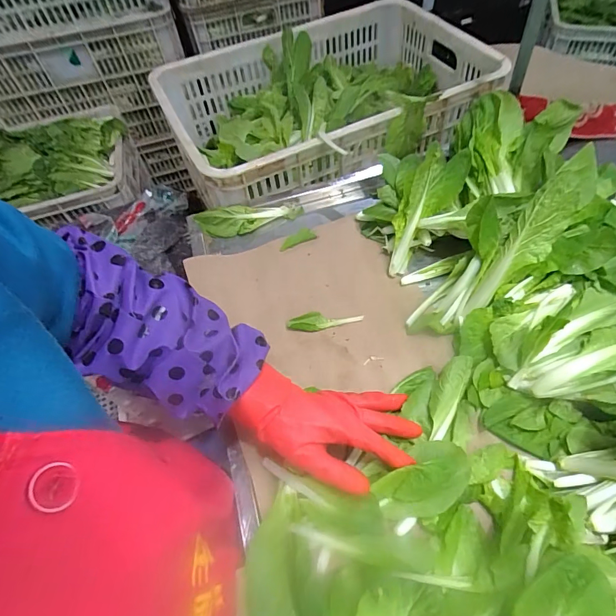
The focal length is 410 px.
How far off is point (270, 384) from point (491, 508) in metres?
0.246

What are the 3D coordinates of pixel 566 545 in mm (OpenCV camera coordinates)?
(217, 199, 325)

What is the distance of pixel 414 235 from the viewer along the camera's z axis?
0.557 metres

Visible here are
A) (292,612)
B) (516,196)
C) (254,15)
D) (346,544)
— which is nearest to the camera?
(292,612)

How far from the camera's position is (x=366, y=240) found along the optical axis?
0.611m

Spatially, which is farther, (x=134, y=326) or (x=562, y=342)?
(x=562, y=342)

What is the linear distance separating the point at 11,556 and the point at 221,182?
1.893 ft

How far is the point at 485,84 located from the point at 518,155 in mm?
182

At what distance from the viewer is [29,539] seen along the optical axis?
0.158 meters

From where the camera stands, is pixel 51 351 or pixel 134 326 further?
pixel 134 326

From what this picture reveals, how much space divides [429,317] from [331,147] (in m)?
0.336

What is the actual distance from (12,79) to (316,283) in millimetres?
1033

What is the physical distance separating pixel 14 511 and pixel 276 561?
265 millimetres

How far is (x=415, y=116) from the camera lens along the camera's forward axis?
675mm

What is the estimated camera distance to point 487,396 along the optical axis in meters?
0.447

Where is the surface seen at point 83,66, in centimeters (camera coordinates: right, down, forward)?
(-56.7, -61.0, 108.1)

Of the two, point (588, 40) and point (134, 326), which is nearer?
point (134, 326)

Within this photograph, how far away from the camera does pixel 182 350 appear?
0.343 m

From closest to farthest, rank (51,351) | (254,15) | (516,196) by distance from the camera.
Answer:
(51,351), (516,196), (254,15)

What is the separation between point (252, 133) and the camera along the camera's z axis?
808mm

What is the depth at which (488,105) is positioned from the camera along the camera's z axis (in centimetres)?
58.6

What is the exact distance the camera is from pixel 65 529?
16.9 cm

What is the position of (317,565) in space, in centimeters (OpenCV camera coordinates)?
(0.9, 23.4, 36.1)
